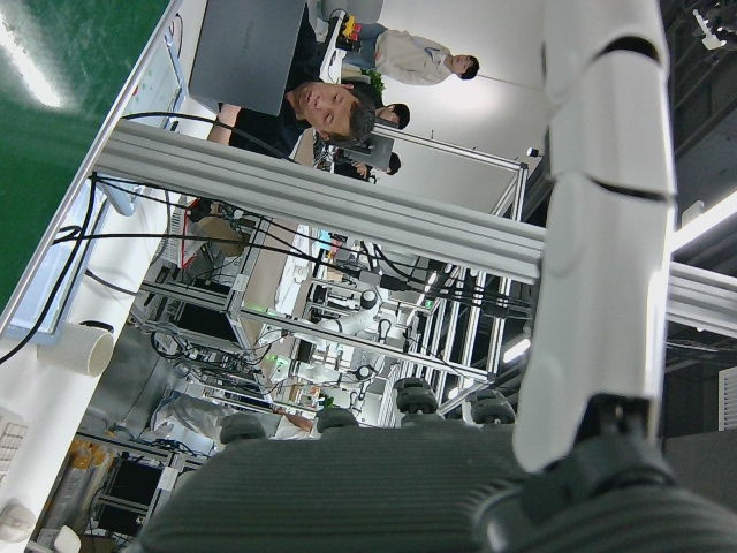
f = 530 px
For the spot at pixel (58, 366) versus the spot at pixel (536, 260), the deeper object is the spot at pixel (58, 366).
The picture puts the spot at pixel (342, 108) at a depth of 152 centimetres.
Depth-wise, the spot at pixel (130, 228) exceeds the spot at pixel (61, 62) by 77 centimetres.
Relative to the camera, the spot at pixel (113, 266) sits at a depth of 110 centimetres.
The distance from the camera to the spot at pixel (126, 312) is 121 centimetres.
